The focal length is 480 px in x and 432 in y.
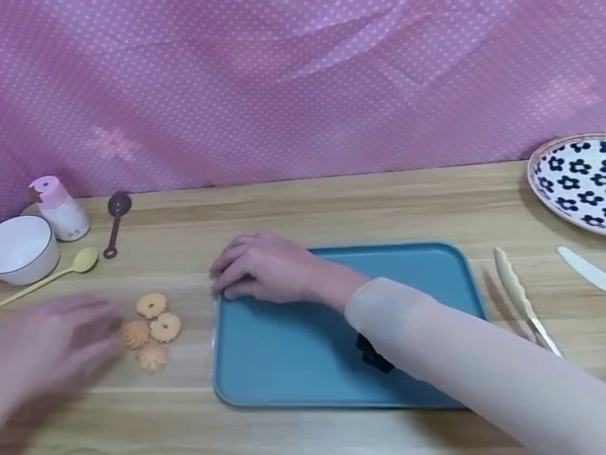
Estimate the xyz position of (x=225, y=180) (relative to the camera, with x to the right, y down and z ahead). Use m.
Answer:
(-0.125, -0.084, 0.765)

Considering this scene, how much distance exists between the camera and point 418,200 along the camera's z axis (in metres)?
0.729

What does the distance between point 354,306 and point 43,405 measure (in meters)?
0.392

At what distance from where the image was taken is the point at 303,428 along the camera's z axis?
20.64 inches

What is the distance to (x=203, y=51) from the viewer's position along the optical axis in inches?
21.89

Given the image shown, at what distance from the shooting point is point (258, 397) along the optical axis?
541 millimetres

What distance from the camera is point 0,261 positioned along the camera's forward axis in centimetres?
62.7

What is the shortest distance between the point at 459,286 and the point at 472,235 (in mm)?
93

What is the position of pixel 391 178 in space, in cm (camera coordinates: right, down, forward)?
(13.3, -8.4, 77.1)

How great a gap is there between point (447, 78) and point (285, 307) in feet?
1.222

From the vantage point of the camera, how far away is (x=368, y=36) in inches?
21.55

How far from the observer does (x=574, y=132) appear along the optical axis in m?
0.739

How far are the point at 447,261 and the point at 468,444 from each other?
22.1cm

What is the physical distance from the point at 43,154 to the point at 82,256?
0.185 meters

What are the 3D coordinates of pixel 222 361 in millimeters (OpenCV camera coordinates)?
(-95, 173, 565)

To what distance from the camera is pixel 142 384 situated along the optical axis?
0.551 metres

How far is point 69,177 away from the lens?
71.6 centimetres
